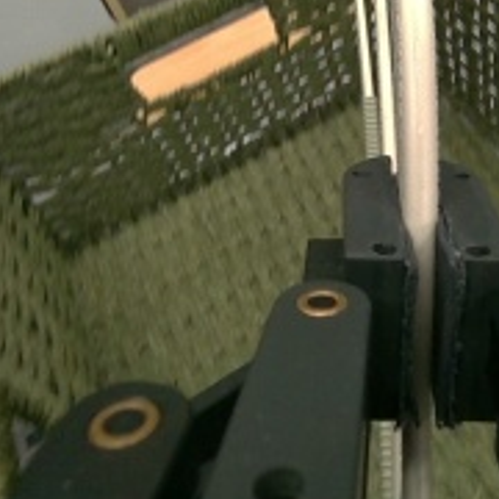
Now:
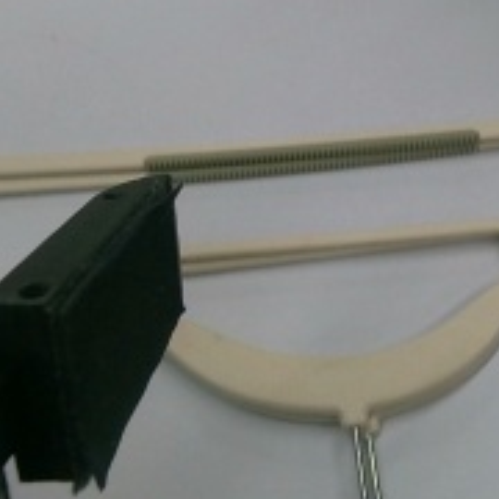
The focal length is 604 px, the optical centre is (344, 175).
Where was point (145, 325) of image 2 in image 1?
on the gripper
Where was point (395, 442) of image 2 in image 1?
out of view
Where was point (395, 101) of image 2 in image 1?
out of view
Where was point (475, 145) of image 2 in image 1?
out of view
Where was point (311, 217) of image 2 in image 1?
out of view
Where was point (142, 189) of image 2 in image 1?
on the gripper
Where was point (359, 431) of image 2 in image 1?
out of view
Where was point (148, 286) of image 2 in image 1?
on the gripper
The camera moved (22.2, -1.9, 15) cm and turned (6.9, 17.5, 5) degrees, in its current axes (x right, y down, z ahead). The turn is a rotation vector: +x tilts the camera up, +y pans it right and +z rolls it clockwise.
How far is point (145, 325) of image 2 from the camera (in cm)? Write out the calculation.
In image 1: it moves with the camera, so can't triangulate
Estimated depth ≈ 8.1 cm
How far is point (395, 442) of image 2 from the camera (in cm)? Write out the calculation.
In image 1: out of view, so can't triangulate
Estimated depth ≈ 18.7 cm
